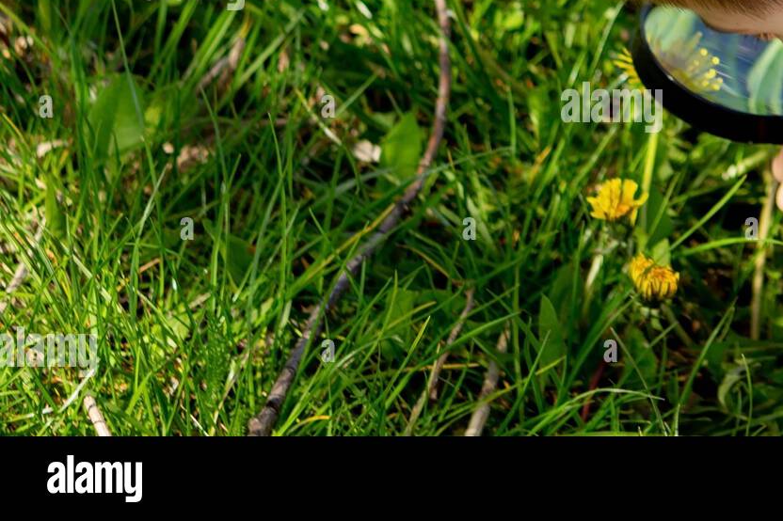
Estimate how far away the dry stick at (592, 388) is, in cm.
86.3
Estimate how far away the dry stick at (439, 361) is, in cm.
84.9
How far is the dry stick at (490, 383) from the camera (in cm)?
84.7
